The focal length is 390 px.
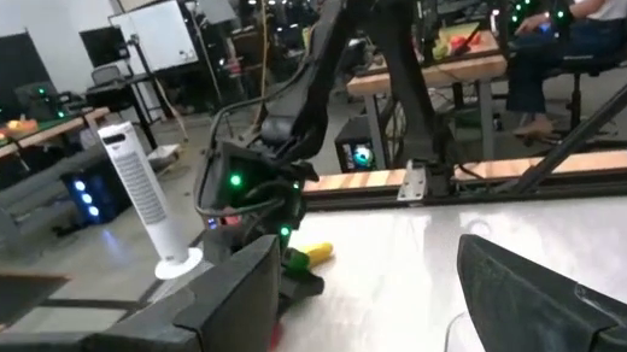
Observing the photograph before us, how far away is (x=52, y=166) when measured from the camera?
11.348ft

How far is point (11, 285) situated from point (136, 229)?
875 millimetres

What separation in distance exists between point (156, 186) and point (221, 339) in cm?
236.8

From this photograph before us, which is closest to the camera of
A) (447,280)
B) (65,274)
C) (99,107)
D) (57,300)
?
(447,280)

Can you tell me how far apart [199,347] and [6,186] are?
3984 millimetres

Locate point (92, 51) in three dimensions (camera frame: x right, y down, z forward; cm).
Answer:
(-212.3, -119.8, 387.5)

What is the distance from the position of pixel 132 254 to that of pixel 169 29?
3.278 metres

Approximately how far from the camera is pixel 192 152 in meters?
4.729

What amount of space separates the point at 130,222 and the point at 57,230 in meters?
0.749

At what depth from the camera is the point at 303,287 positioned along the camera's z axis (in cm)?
46.7

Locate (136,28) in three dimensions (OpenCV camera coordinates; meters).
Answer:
(-2.219, -1.858, 5.062)

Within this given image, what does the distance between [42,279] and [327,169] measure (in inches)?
86.89

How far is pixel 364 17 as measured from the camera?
1.746ft

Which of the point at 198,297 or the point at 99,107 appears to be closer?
the point at 198,297

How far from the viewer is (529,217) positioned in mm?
643

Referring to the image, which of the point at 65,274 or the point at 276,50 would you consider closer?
the point at 65,274

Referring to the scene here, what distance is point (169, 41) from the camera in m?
5.052

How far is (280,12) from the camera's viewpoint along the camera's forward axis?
470.8cm

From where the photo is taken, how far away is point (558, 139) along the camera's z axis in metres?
2.488

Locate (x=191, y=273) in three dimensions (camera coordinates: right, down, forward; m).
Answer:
(-0.731, 0.584, 2.361)

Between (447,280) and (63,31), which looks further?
(63,31)

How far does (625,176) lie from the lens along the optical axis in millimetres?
659

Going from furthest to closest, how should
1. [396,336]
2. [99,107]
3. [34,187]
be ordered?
[99,107], [34,187], [396,336]
